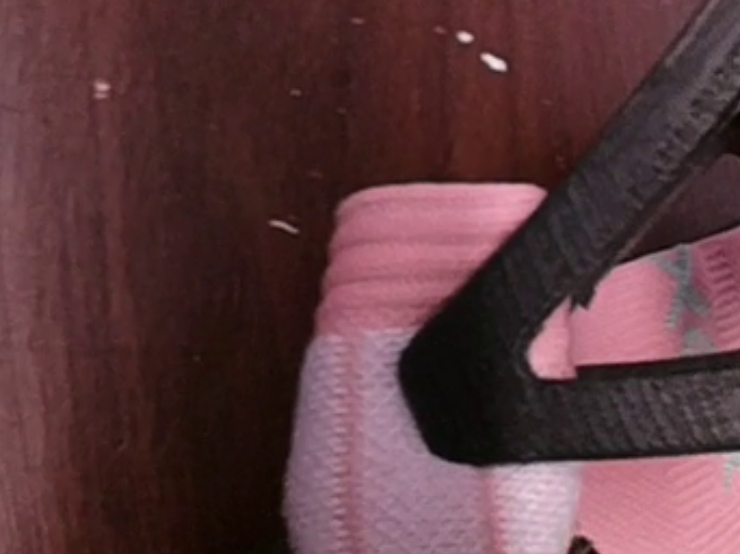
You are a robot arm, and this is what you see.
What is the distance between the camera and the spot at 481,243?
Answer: I'd estimate 9.2 centimetres.
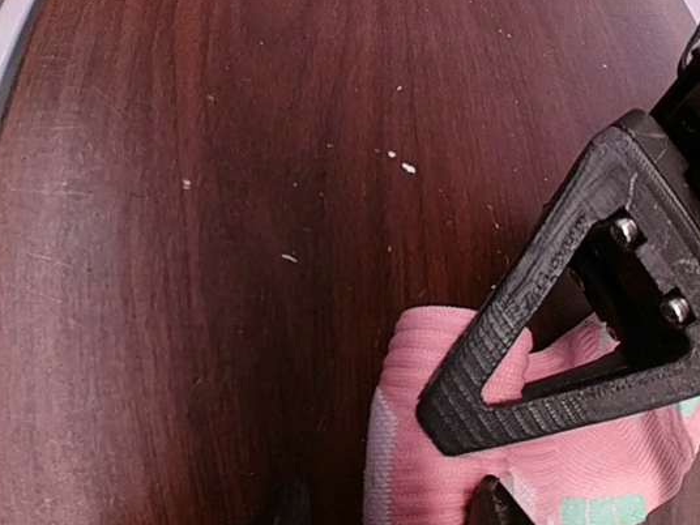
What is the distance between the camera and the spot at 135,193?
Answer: I'd estimate 10.4 centimetres.
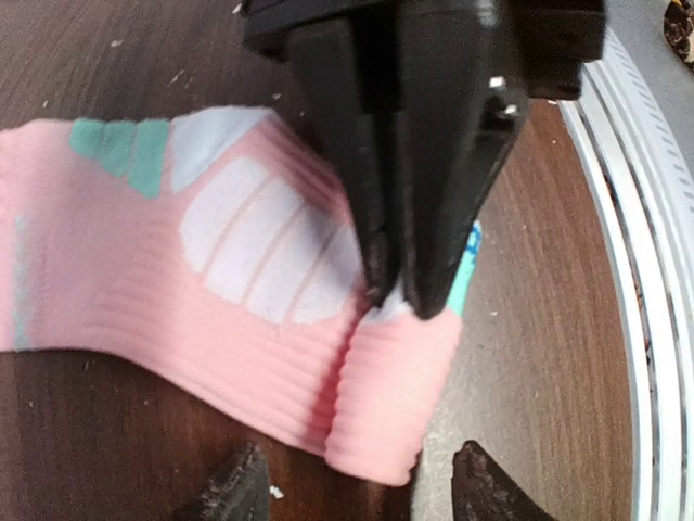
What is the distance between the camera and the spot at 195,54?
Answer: I'd estimate 14.2 centimetres.
